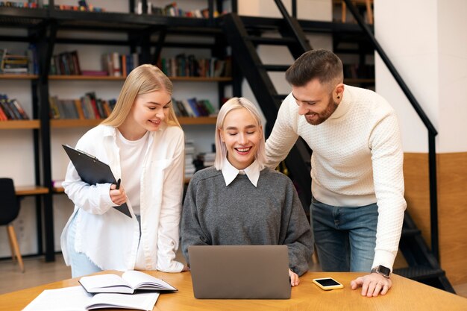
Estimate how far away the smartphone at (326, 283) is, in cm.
211.9
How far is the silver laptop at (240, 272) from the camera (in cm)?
195.5
